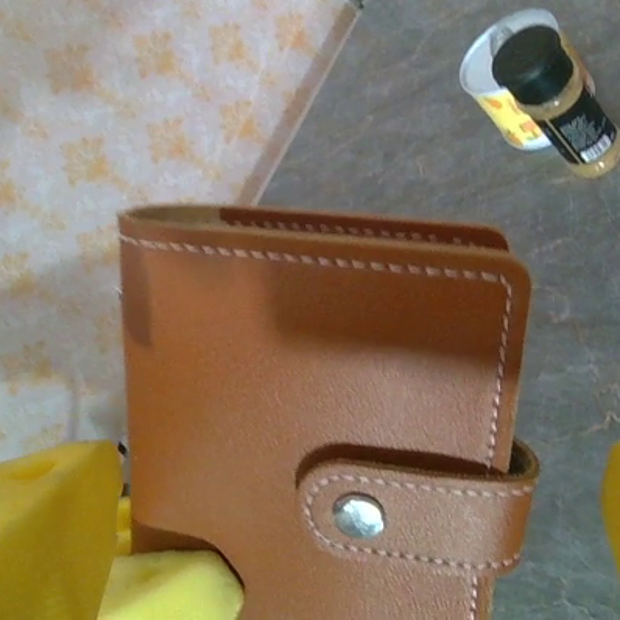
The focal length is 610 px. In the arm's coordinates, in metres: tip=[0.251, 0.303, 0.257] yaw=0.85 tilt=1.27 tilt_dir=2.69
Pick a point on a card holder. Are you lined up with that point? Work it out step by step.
Card holder: pixel (324, 371)
Where the gripper would land if it went straight down: (462, 513)
Offset right in the image ≈ -0.009 m
Offset up in the image ≈ 0.020 m
Image right, in the arm's axes = (cos(yaw), sin(yaw)) = (cos(0.85), sin(0.85)) = (0.660, 0.751)
Image up, in the arm's axes = (-sin(yaw), cos(yaw)) = (-0.751, 0.660)
Move = offset right × image right + offset up × image up = -0.009 × (0.660, 0.751) + 0.020 × (-0.751, 0.660) = (-0.021, 0.006) m
New position = tip + move = (0.251, 0.303) + (-0.021, 0.006) = (0.230, 0.309) m
Distance to move = √((-0.021)² + 0.006²) = 0.022 m
Lined up (within 0.02 m)? 0.022 ≥ 0.02, so no
